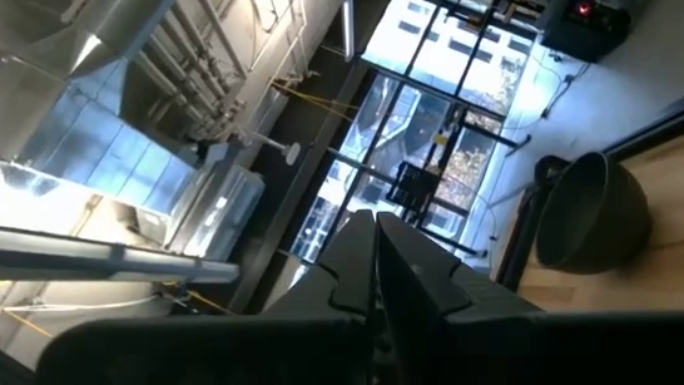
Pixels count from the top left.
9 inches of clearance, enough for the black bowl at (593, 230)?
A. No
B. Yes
B. Yes
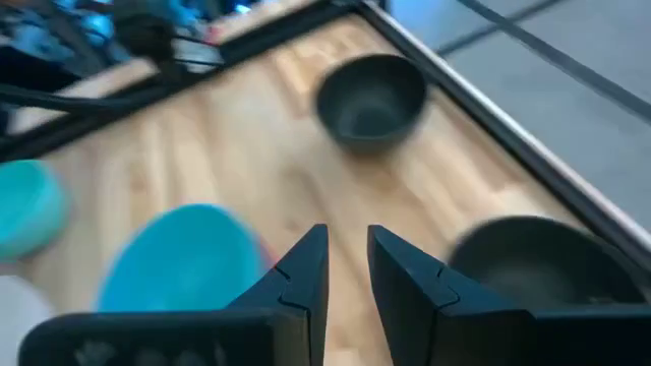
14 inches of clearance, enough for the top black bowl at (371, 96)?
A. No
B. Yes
B. Yes
